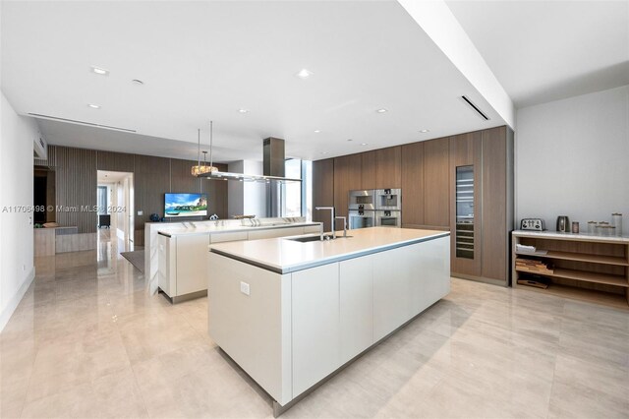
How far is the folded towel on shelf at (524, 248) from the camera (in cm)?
394.8
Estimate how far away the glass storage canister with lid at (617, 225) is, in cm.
350.2
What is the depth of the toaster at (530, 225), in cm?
405.9
